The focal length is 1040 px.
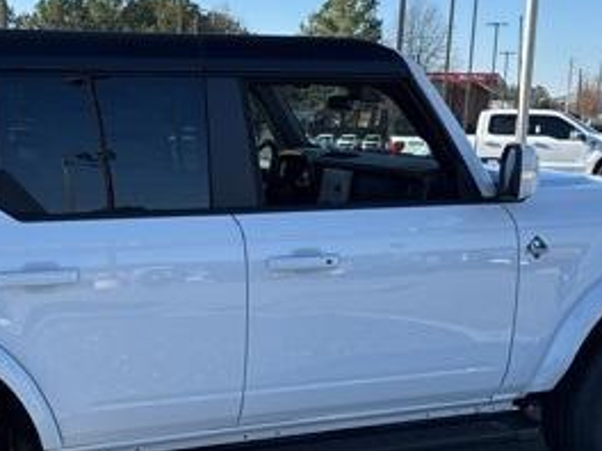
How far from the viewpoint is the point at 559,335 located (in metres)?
4.23

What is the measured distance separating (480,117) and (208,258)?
2060 centimetres

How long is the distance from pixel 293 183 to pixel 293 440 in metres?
1.02

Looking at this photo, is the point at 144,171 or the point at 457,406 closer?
the point at 144,171

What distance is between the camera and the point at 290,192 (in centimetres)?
415

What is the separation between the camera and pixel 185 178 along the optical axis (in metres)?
3.58

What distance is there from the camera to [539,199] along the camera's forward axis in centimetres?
424

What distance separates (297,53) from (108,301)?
4.01ft

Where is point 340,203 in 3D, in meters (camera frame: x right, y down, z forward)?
(0.15, -0.08, 4.02)

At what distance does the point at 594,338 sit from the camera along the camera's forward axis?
14.5ft

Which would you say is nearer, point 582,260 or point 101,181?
point 101,181

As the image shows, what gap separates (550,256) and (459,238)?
0.42 meters

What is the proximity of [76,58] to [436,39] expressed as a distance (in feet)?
191

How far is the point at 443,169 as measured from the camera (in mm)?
4101

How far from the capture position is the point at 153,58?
358 cm

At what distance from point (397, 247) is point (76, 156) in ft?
3.96

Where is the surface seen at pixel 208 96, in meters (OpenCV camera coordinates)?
(-0.33, -0.45, 3.65)

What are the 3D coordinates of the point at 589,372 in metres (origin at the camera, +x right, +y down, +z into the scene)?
(1.14, 0.59, 4.32)

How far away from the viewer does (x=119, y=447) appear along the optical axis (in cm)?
353

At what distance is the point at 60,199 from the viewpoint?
3.34 m
